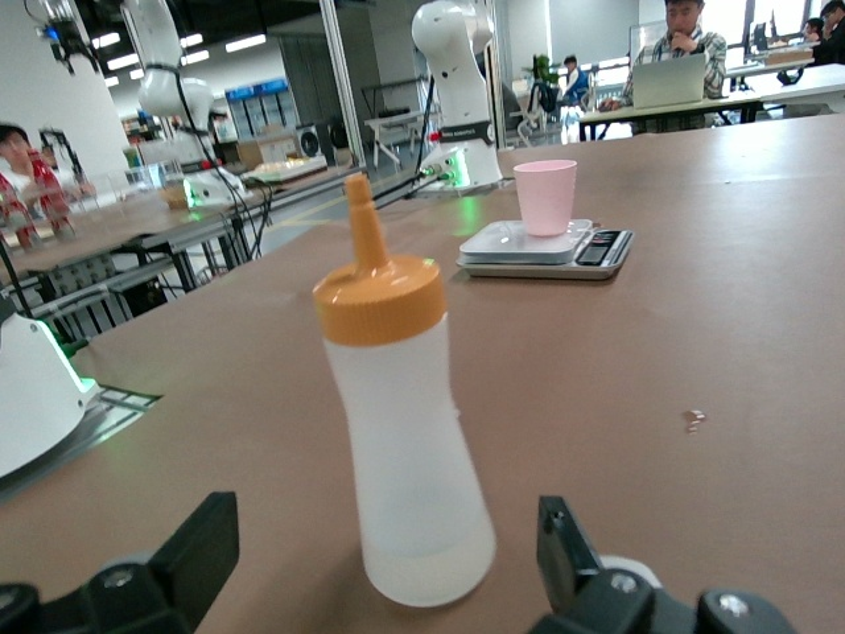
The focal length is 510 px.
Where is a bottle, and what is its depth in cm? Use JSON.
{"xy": [424, 518], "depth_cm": 22.5}
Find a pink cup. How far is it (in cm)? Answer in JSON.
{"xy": [544, 181], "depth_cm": 60.1}
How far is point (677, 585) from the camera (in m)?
0.234
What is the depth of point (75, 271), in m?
1.266
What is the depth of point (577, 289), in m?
0.569
